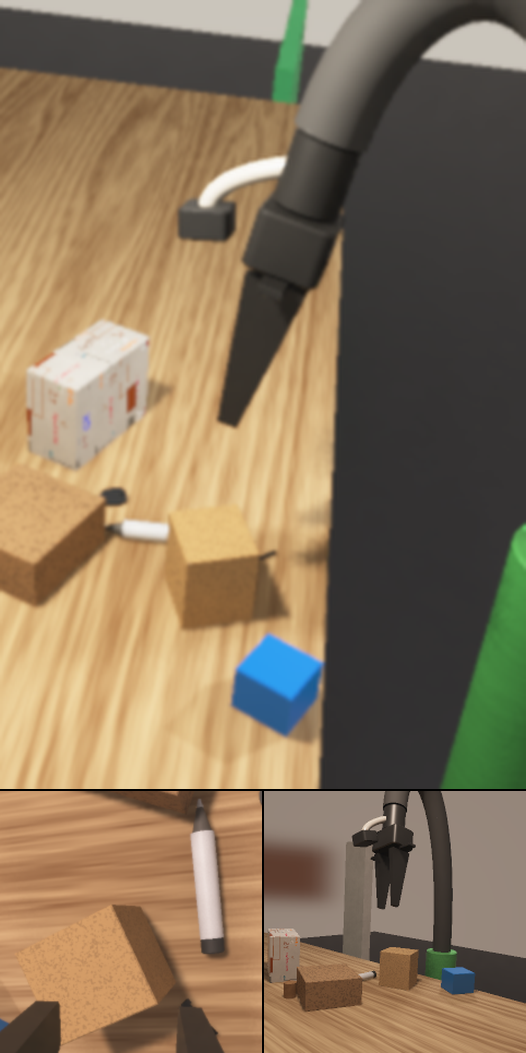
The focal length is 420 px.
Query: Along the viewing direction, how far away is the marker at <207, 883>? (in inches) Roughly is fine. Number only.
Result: 10
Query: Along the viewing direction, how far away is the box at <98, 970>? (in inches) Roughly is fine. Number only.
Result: 9
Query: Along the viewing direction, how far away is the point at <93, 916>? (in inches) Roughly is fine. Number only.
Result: 9
